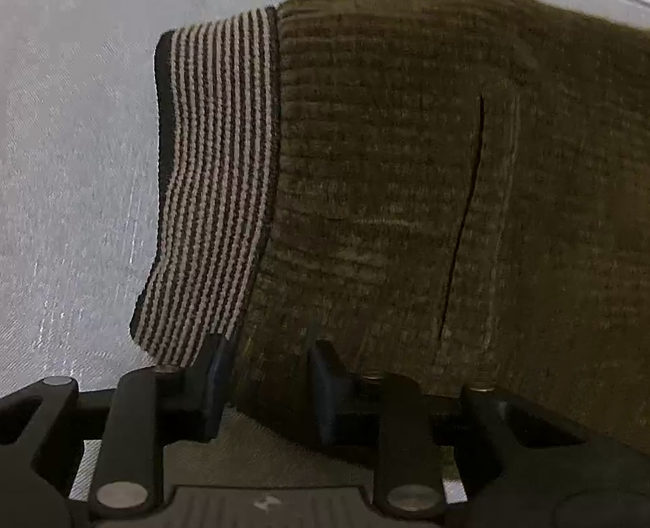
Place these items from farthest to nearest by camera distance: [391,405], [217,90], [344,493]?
[217,90], [391,405], [344,493]

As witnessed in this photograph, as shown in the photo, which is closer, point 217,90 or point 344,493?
point 344,493

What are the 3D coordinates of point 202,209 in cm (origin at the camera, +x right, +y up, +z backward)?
(-3.7, 1.6, -14.9)

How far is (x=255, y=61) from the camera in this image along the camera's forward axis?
146 mm

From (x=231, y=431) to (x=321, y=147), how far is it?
10.0cm

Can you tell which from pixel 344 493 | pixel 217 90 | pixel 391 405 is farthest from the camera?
pixel 217 90

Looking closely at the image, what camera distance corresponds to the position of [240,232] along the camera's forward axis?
148 millimetres

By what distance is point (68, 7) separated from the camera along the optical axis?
21.2 centimetres

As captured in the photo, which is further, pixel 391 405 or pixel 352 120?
pixel 352 120

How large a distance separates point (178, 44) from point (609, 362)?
193mm

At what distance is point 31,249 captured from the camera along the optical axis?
185mm

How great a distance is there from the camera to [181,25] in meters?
0.213

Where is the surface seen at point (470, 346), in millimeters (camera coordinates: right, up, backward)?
(47, -27, -157)

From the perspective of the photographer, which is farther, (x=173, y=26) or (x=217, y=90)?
(x=173, y=26)

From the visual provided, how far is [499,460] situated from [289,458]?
10.8 centimetres

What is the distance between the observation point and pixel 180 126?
0.149 metres

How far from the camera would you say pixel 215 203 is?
14.9 cm

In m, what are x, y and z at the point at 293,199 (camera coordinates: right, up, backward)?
(-0.009, 0.019, -0.147)

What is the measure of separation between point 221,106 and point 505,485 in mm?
129

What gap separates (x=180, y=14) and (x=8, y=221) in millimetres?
127

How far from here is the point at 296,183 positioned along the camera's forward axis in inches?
5.78

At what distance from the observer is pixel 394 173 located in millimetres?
149
